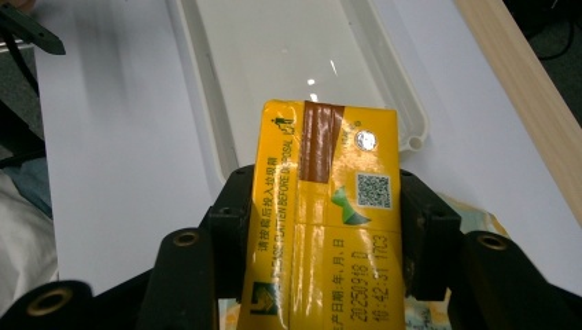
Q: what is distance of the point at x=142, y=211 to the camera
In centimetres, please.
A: 28.9 cm
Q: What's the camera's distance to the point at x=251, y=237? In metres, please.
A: 0.078 m
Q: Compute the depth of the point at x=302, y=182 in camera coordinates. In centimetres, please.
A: 8.2 cm
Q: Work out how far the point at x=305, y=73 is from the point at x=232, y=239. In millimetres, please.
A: 302 mm
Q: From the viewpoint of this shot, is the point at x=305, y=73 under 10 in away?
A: No
